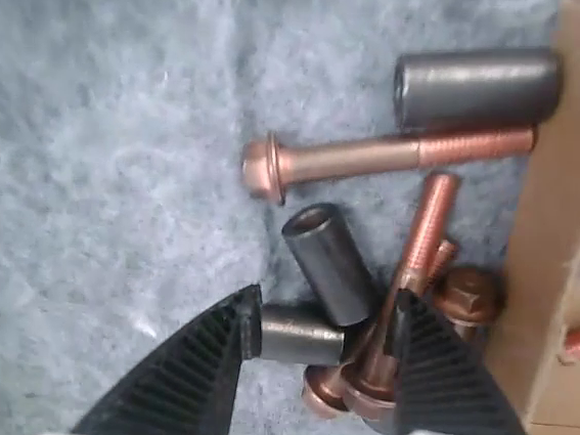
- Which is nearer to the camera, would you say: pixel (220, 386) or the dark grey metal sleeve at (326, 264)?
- In this photo, of pixel (220, 386) and the dark grey metal sleeve at (326, 264), the one closer to the camera is pixel (220, 386).
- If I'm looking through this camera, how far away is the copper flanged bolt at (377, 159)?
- From the lens, the copper flanged bolt at (377, 159) is about 12.6 cm away.
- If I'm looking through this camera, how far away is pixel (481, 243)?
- In this image, the depth of pixel (481, 243) is roughly 14.2 cm.
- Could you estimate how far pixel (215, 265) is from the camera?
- Pixel (215, 265) sits 15.0 cm from the camera.
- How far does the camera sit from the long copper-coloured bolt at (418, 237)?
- From the lens, the long copper-coloured bolt at (418, 237) is about 13.2 cm away.
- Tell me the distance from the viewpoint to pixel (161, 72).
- The distance from the camera to pixel (161, 72) is 12.6 cm.
